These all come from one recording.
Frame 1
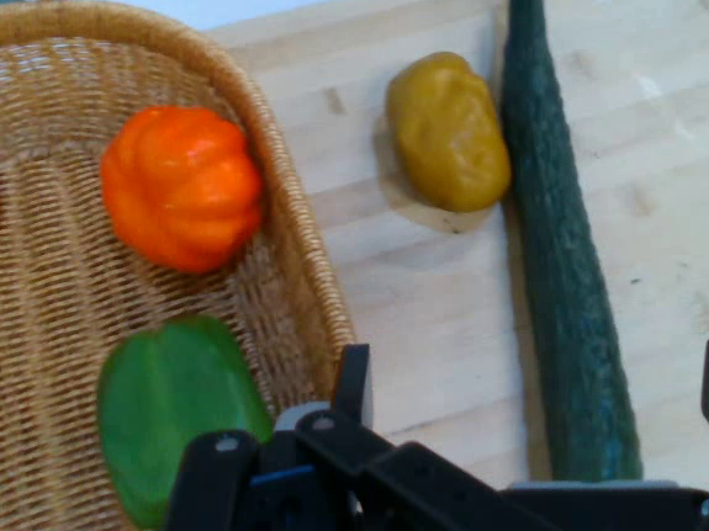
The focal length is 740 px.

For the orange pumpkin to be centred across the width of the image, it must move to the right.
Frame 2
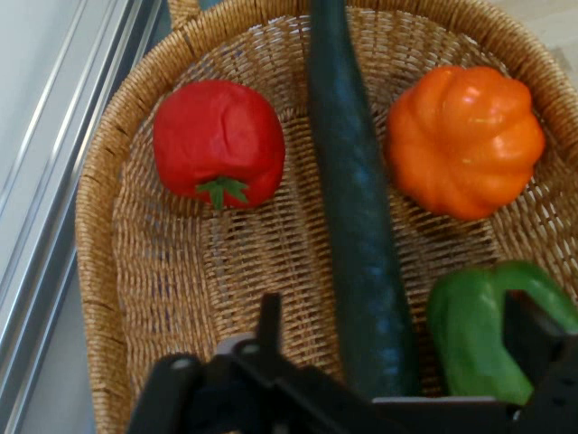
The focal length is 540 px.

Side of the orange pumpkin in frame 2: right.
